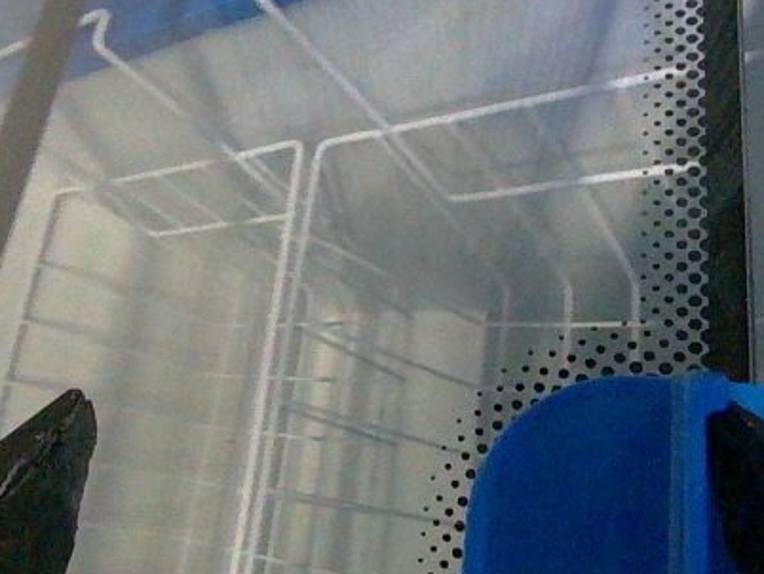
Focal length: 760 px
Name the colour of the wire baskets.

White

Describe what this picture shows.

Seen from above through a glass lid with a black dotted border, empty wire baskets sit inside what looks like a chest freezer, with a rounded blue piece in the lower right and dark gripper tips at the edges.

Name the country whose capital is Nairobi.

Nairobi is the capital of Kenya.

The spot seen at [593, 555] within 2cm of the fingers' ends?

No.

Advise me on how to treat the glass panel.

Move it gently and avoid knocking it.

